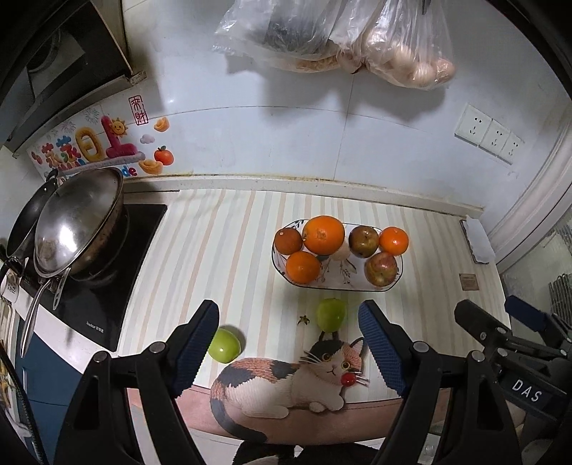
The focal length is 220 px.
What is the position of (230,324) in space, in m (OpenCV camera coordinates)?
(-0.103, 0.148, 0.366)

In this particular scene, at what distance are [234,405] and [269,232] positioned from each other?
358 millimetres

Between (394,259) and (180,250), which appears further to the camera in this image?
(180,250)

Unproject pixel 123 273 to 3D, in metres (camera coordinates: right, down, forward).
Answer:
(-0.383, 0.072, 0.401)

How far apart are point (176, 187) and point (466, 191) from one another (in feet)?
2.76

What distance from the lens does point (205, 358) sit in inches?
12.91

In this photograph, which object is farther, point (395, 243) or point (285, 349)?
point (395, 243)

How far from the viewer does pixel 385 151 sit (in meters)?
0.43

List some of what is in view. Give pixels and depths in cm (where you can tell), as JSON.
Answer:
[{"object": "folded cloth", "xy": [477, 240]}, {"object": "steel wok", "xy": [77, 224]}, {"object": "black cooktop", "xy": [107, 300], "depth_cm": 36.0}, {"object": "patterned fruit plate", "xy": [397, 277], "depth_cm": 39.7}]

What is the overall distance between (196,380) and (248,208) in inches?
15.40

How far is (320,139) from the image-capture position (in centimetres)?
42.5

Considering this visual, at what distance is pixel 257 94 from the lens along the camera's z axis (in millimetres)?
345

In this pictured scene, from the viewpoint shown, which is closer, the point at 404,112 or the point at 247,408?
the point at 247,408

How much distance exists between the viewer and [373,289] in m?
0.39

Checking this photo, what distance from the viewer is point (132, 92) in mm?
304

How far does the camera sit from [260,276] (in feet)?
1.39

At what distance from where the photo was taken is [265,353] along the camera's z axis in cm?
34.1

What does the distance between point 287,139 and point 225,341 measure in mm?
408
